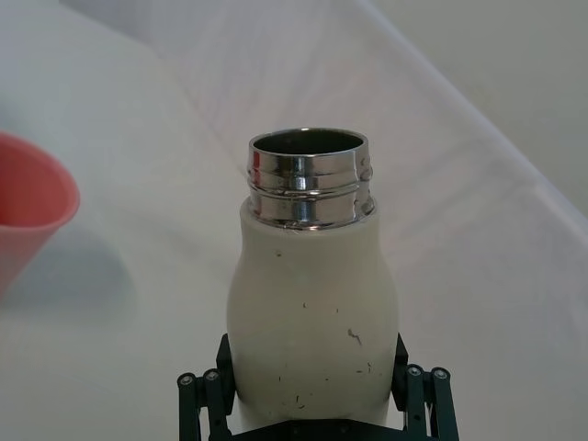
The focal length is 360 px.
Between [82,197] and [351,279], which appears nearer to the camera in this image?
[351,279]

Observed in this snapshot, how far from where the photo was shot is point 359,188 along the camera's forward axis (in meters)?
0.12

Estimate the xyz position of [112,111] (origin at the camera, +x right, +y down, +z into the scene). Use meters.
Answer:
(-0.228, -0.142, 0.445)

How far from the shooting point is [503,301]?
0.41 meters

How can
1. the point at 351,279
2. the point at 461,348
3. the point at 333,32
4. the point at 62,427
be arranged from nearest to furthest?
the point at 351,279, the point at 62,427, the point at 461,348, the point at 333,32

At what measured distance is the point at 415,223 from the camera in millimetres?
458

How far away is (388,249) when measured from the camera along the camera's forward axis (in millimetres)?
477

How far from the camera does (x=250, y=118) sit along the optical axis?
57.0 centimetres

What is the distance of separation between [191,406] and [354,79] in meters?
0.45

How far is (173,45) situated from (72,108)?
12.47 inches

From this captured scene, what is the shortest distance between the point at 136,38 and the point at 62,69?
0.936 ft

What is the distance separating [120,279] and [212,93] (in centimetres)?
41.2

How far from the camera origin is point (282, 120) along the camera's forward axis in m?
0.54

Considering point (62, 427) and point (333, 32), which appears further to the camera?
point (333, 32)

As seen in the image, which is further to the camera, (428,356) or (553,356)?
(428,356)

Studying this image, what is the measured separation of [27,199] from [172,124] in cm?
35.3

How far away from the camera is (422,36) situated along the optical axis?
21.52 inches

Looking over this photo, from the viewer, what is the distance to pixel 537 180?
398 mm

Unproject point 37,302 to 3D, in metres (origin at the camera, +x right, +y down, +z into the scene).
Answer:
(-0.168, 0.049, 0.231)

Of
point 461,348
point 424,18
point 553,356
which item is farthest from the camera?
point 424,18

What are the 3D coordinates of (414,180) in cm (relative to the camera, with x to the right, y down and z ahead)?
(14.9, -5.8, 45.5)

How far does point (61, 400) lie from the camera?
8.06 inches

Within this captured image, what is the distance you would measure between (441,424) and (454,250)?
340 millimetres
